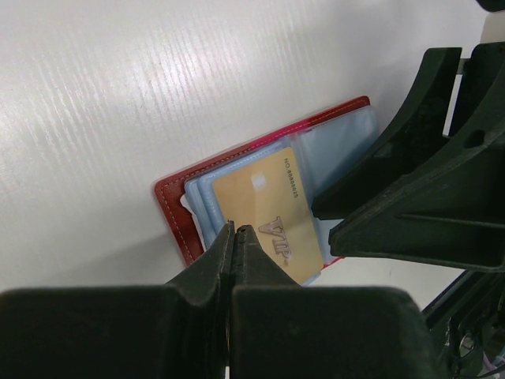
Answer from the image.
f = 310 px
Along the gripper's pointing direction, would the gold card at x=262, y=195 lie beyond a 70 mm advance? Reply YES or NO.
NO.
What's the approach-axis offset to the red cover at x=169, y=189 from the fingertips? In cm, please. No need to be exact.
The forward distance from the fingertips along the gripper's pointing direction to the red cover at x=169, y=189 is 2 cm.
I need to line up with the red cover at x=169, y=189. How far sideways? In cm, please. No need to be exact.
The lateral move that lines the hand up with the red cover at x=169, y=189 is 4 cm left.
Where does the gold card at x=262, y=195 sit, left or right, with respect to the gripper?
In this image, the gold card at x=262, y=195 sits on the gripper's right.
